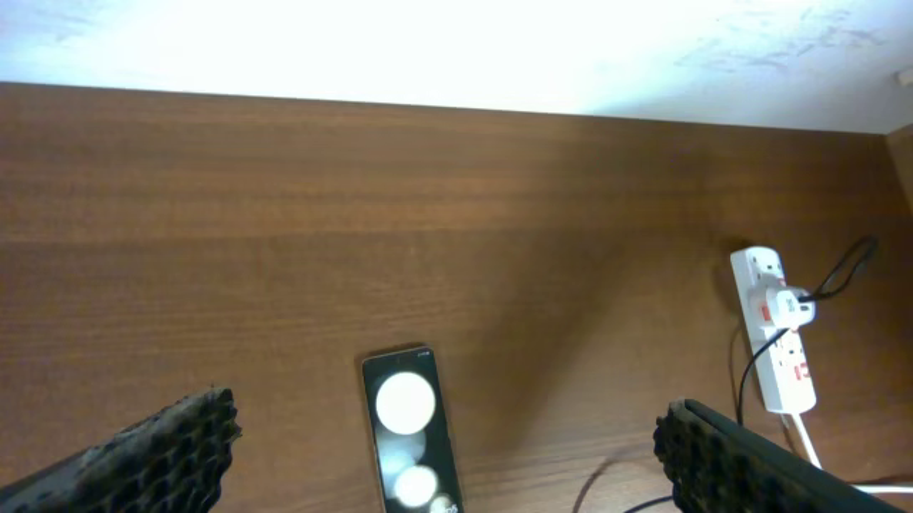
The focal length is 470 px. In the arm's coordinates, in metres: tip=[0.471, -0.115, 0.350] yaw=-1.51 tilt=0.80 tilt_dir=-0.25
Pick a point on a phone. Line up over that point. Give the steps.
Phone: pixel (417, 468)
Spot straight below the gripper: (340, 402)
Gap right in the picture ≈ 0.074 m
Gap up in the picture ≈ -0.057 m
Picture right, in the arm's axes = (cos(yaw), sin(yaw)) = (cos(-1.51), sin(-1.51)) = (0.061, -0.998)
Picture up, in the arm's axes = (-sin(yaw), cos(yaw)) = (0.998, 0.061)
Move = gap right × picture right + gap up × picture up = 0.074 × (0.061, -0.998) + (-0.057) × (0.998, 0.061) = (-0.052, -0.077) m
Goal = tip + move = (0.471, -0.115) + (-0.052, -0.077) = (0.419, -0.192) m
Distance to move = √((-0.052)² + (-0.077)²) = 0.093 m
Lined up to begin with (within 0.02 m)? 0.093 ≥ 0.02, so no
